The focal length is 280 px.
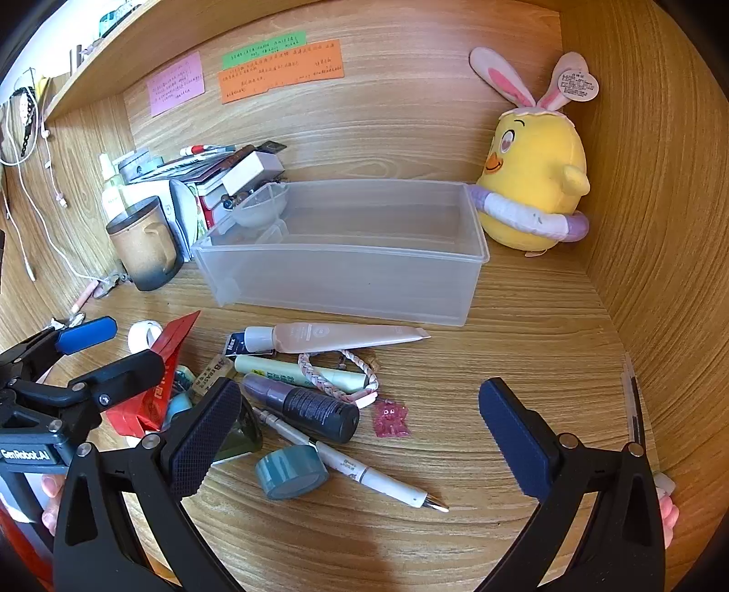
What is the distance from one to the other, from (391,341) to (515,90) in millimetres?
338

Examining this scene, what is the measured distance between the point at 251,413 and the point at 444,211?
0.290 meters

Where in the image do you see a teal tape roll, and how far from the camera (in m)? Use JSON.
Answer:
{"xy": [291, 471], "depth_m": 0.121}

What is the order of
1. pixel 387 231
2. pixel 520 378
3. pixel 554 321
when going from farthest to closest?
1. pixel 387 231
2. pixel 554 321
3. pixel 520 378

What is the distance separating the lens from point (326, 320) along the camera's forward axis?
0.824 feet

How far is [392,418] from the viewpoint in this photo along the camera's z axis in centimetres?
17.2

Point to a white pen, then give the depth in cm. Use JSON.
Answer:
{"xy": [364, 474], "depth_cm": 14.0}

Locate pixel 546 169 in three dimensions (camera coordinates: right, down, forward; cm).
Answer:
(18.1, -12.8, 20.5)

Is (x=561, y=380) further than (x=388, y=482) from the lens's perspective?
Yes

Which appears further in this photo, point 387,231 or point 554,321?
point 387,231

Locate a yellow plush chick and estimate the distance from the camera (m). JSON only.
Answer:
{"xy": [533, 181], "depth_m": 0.218}

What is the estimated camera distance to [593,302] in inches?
8.93

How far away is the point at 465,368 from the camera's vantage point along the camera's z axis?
7.84 inches

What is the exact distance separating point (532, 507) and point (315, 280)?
0.761 ft

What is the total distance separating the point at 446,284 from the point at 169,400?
0.751 ft

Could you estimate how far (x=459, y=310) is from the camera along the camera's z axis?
0.707 feet

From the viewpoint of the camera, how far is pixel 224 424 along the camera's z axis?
0.086 m

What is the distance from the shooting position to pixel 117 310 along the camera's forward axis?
0.303 meters

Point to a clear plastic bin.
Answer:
(346, 278)

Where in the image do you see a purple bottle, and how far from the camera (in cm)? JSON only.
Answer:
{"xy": [305, 405], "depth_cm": 16.2}

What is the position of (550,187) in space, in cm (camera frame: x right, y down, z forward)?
(18.5, -11.2, 21.0)

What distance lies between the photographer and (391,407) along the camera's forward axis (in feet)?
0.583

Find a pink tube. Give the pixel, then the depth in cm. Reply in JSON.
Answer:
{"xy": [337, 337], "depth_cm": 21.4}
